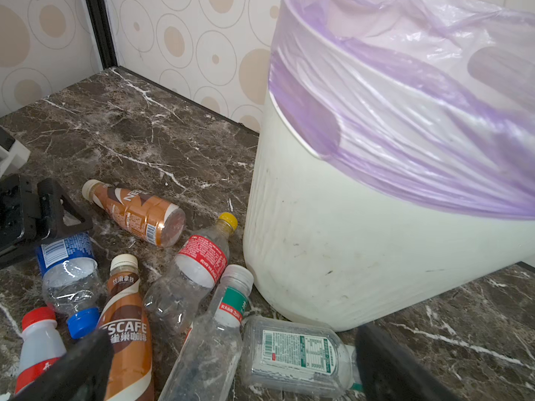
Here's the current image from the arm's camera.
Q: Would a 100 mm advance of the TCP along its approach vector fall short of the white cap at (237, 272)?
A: Yes
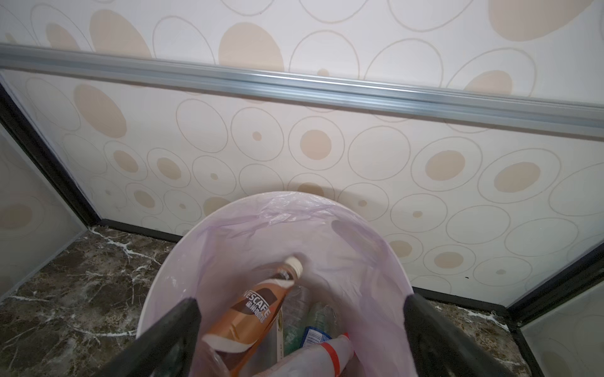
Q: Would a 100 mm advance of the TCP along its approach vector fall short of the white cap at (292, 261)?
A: Yes
